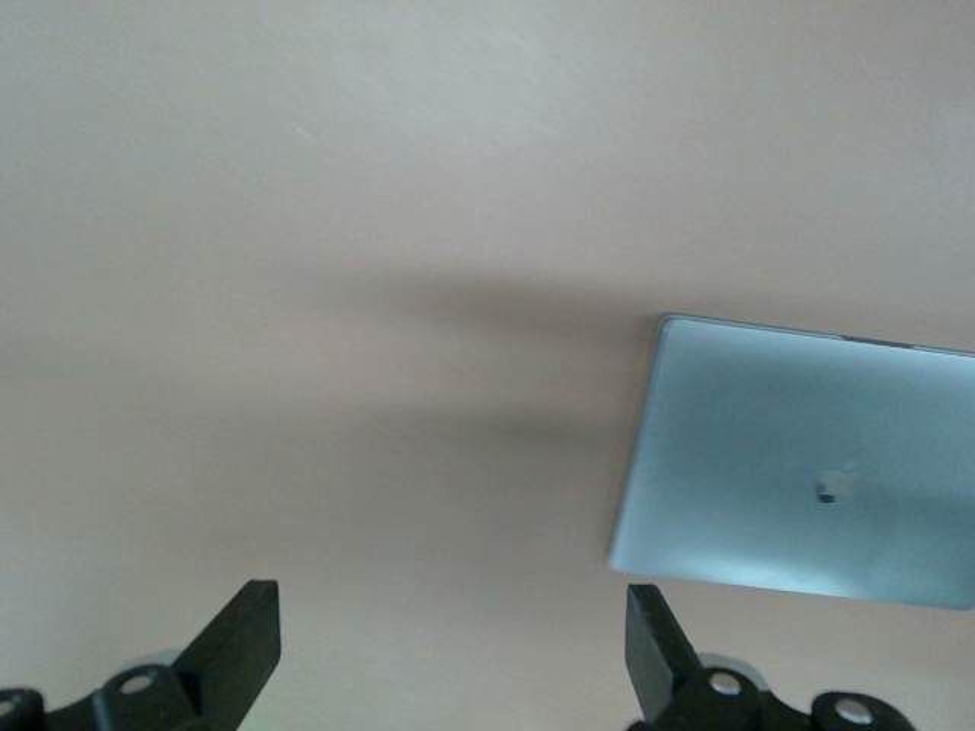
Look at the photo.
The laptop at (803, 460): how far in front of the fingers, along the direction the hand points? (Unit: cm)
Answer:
About 27.2 cm.
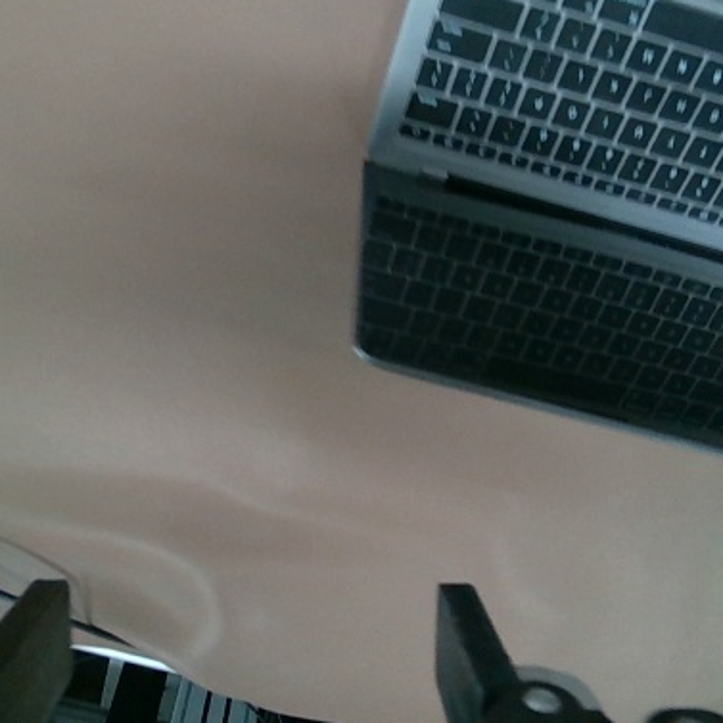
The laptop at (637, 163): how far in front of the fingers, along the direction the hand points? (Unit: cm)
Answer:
About 25.3 cm.
